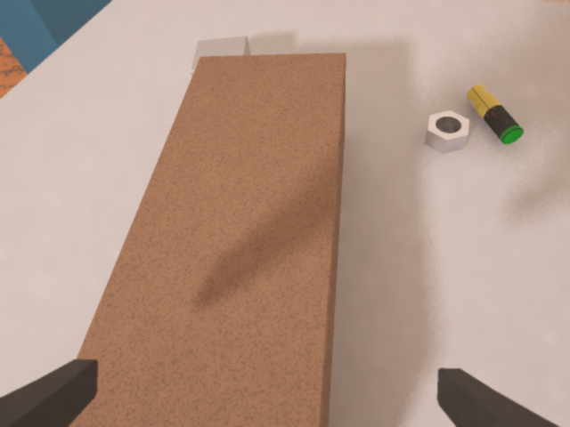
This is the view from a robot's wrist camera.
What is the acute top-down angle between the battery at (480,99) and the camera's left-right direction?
Approx. 77 deg

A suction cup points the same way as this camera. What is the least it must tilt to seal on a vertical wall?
Approx. 54 deg

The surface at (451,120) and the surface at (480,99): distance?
Approx. 2.9 centimetres

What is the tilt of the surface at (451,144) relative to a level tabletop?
Approx. 90 deg

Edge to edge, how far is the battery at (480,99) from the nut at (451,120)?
Approx. 1.6 centimetres

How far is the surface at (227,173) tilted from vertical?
Approx. 90 deg

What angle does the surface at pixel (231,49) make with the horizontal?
Approx. 0 deg

